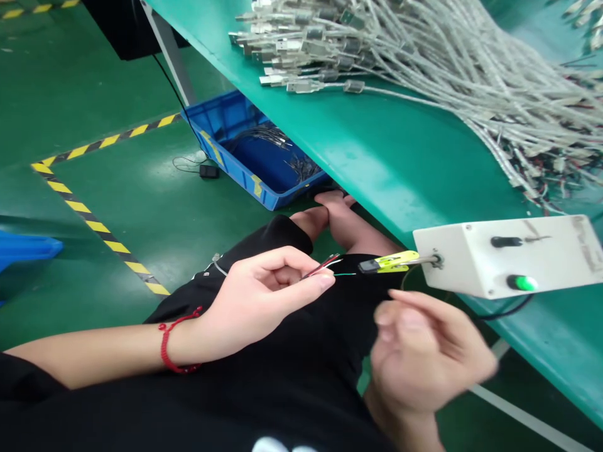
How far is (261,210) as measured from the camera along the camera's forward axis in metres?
0.934

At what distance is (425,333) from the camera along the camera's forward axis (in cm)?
15.0

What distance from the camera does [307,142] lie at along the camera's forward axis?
251 millimetres

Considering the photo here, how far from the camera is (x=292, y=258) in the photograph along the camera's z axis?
0.174 metres

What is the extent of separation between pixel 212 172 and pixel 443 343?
1.033 meters

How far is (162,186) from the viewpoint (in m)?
0.844

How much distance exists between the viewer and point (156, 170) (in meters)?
0.871

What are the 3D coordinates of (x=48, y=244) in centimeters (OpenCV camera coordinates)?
(-108.9, 10.4, 74.9)

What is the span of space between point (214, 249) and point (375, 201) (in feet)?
2.490

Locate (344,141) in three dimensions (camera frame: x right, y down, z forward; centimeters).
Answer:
(5.5, -14.6, 26.5)

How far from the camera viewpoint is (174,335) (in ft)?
0.529

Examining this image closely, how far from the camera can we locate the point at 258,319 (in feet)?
0.496

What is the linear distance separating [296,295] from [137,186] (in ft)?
3.417

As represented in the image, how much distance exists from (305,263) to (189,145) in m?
1.117

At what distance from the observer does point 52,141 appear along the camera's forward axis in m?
0.794

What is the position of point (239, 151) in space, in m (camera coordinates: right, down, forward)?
(-0.311, -0.483, 0.947)

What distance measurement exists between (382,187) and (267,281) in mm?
207
